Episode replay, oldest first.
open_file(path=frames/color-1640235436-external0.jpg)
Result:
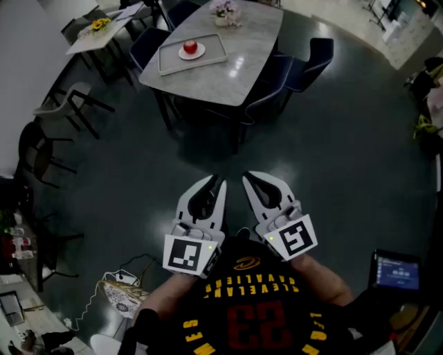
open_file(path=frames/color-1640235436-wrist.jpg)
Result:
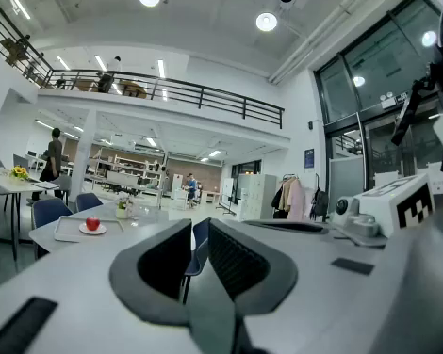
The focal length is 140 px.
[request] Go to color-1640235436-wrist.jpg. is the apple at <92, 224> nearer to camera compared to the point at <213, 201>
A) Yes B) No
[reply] A
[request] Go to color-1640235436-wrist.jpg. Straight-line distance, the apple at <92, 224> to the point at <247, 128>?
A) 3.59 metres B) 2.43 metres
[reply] A
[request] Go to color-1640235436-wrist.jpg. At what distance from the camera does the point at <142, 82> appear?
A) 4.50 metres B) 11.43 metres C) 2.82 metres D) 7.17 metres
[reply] C
